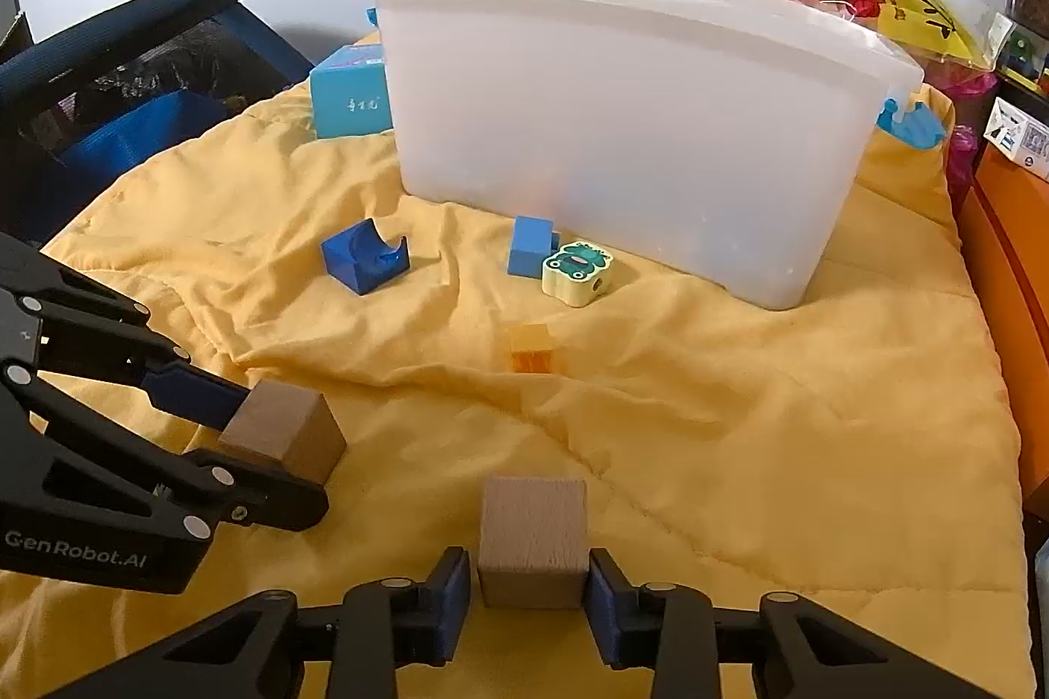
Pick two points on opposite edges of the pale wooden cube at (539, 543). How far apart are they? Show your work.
True span ~ 2.6 cm
Edge pixels: (479, 542), (588, 544)
Apparent span = sqrt((588 - 479)**2 + (544 - 542)**2) = 109 px
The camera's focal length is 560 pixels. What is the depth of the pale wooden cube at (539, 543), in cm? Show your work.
Distance from the camera = focal length * true span / apparent span = 560 * 2.6 / 109 = 13.4 cm
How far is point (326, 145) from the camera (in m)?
0.347
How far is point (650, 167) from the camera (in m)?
0.227
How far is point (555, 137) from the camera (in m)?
0.237
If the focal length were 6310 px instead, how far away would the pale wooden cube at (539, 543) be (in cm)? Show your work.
Distance from the camera = focal length * true span / apparent span = 6310 * 2.6 / 109 = 150.5 cm
